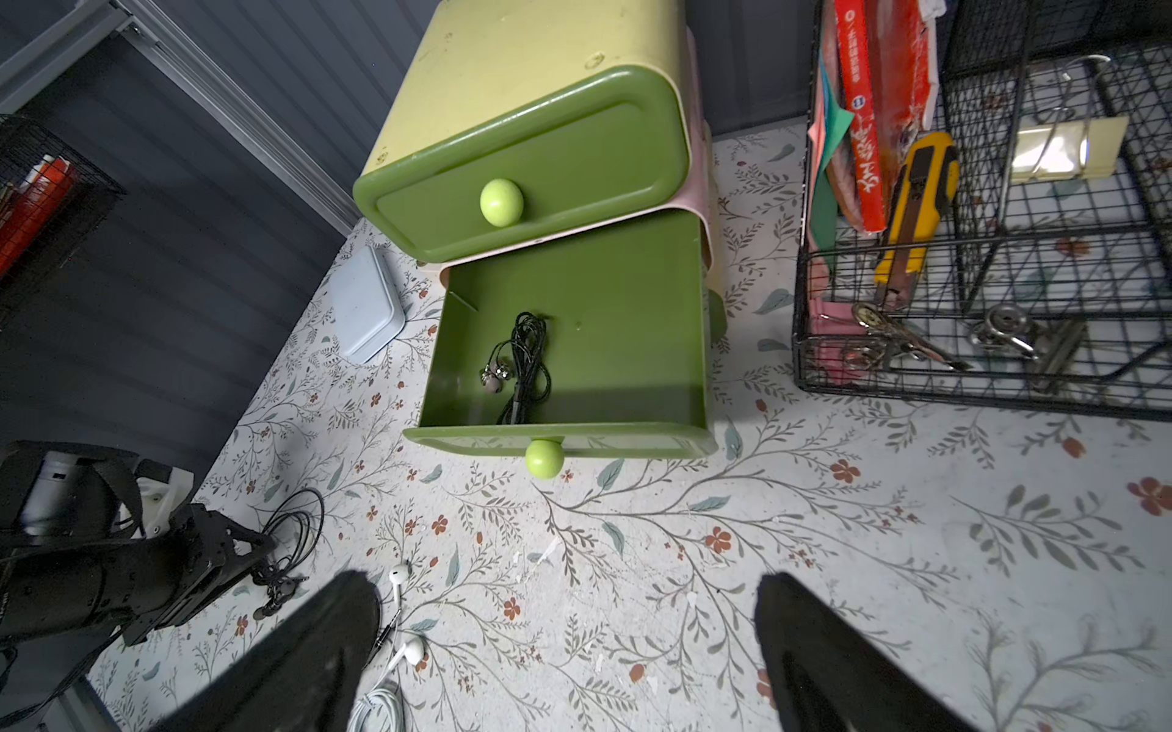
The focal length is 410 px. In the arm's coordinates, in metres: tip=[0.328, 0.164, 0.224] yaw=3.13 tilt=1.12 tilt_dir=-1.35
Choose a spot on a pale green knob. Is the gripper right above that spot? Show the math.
Pale green knob: at (502, 202)
Going straight down, the gripper lands at: (716, 640)
Error right in the picture: about -0.045 m
Error up in the picture: about 0.174 m
Picture right, in the arm's axes = (cos(yaw), sin(yaw)) = (cos(3.13), sin(3.13)) = (-1.000, 0.012)
Picture up, in the arm's axes = (-sin(yaw), cos(yaw)) = (-0.012, -1.000)
Move = error right * picture right + error up * picture up = -0.045 * (-1.000, 0.012) + 0.174 * (-0.012, -1.000) = (0.043, -0.175) m
Target = tip + move = (0.328, 0.164) + (0.043, -0.175) = (0.371, -0.011) m
Distance to move = sqrt(0.043^2 + (-0.175)^2) = 0.180 m
Lined up (within 0.02 m)? 0.180 >= 0.02, so no
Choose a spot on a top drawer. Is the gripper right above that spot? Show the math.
Top drawer: at (547, 87)
Going straight down, the gripper lands at: (716, 640)
Error right in the picture: about -0.004 m
Error up in the picture: about 0.194 m
Picture right, in the arm's axes = (cos(yaw), sin(yaw)) = (cos(3.13), sin(3.13)) = (-1.000, 0.012)
Picture up, in the arm's axes = (-sin(yaw), cos(yaw)) = (-0.012, -1.000)
Move = error right * picture right + error up * picture up = -0.004 * (-1.000, 0.012) + 0.194 * (-0.012, -1.000) = (0.002, -0.194) m
Target = tip + move = (0.328, 0.164) + (0.002, -0.194) = (0.330, -0.030) m
Distance to move = sqrt(0.002^2 + (-0.194)^2) = 0.194 m
Lined up (within 0.02 m)? 0.194 >= 0.02, so no
